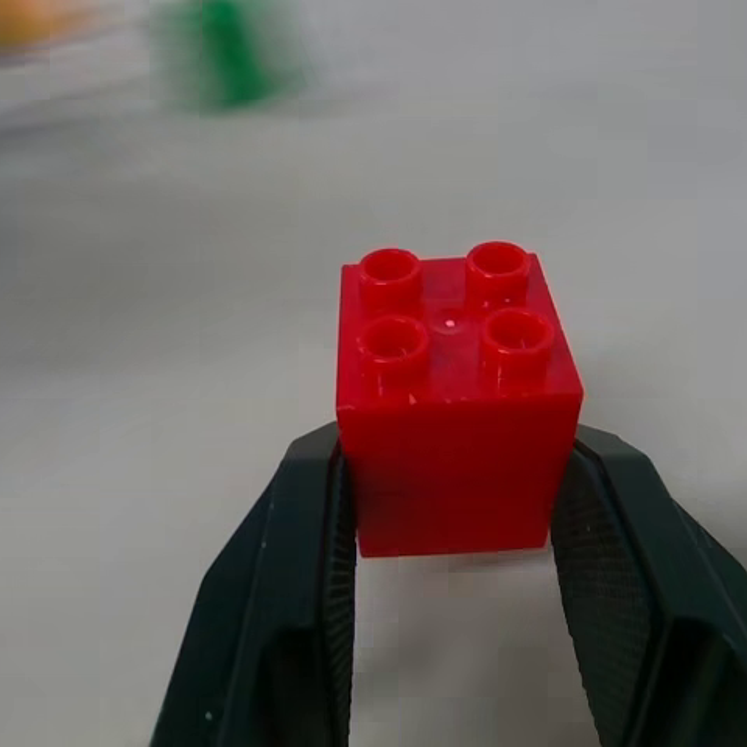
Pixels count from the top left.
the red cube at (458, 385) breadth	30 mm.
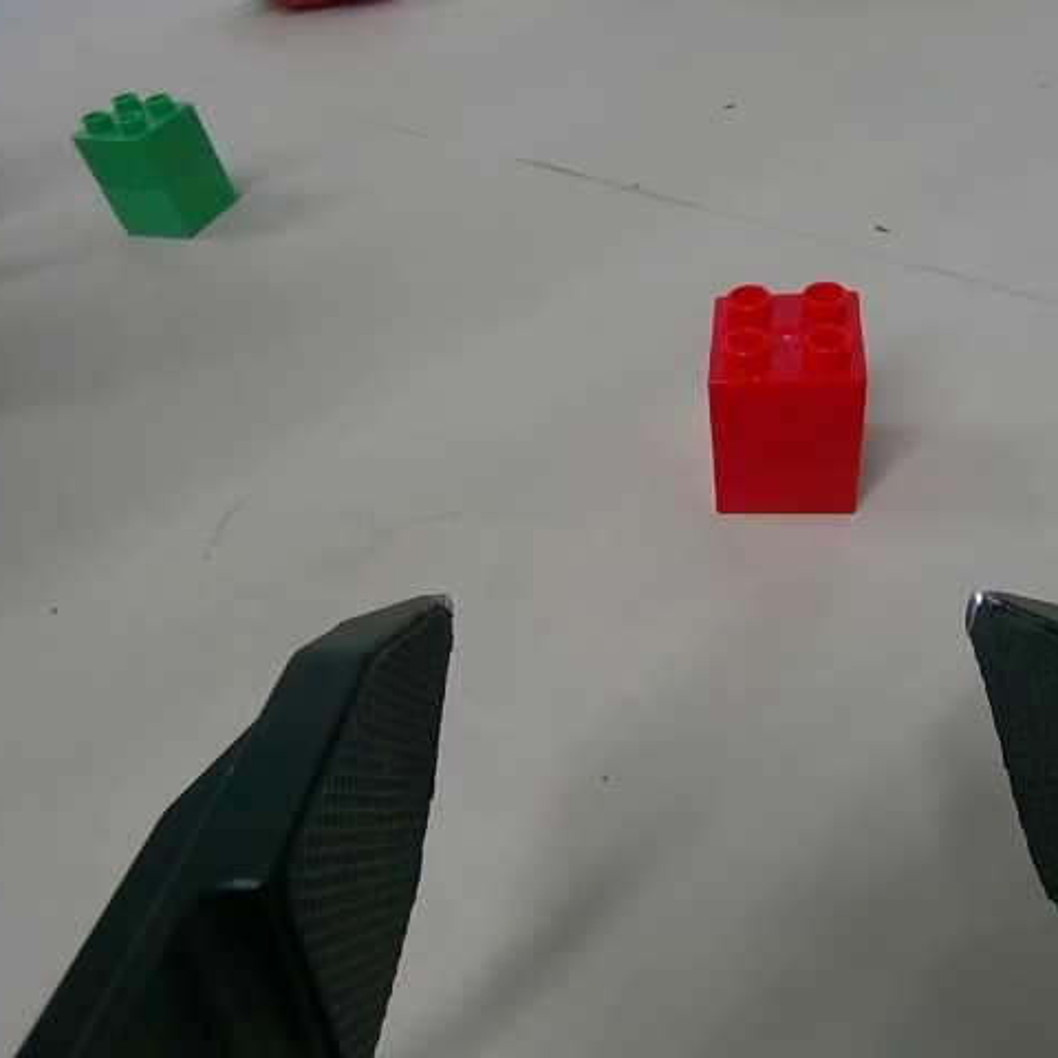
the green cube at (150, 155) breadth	41 mm.
